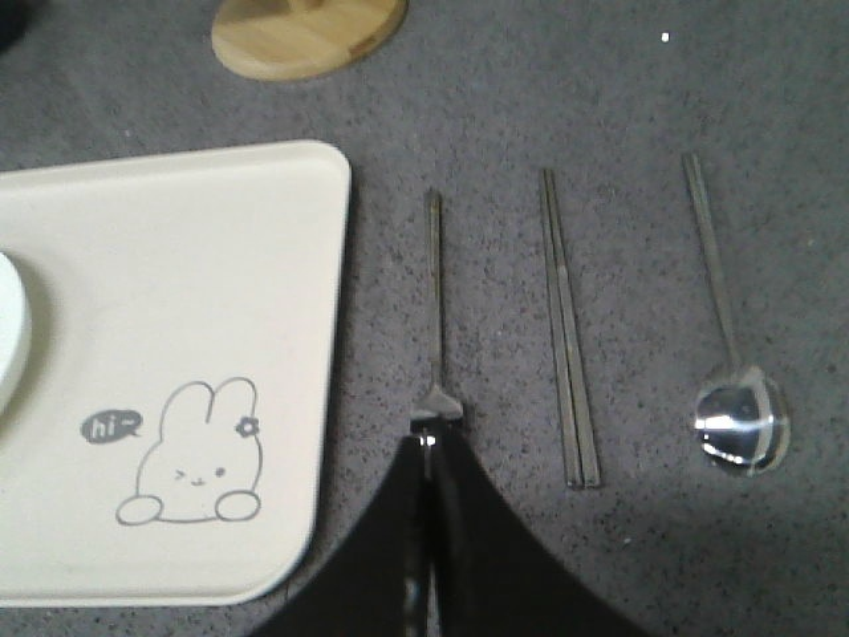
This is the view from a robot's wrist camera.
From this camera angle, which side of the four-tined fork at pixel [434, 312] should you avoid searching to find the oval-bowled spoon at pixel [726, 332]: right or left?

Left.

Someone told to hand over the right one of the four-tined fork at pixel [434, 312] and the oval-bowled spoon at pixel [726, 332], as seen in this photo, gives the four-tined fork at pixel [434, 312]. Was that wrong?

Yes.

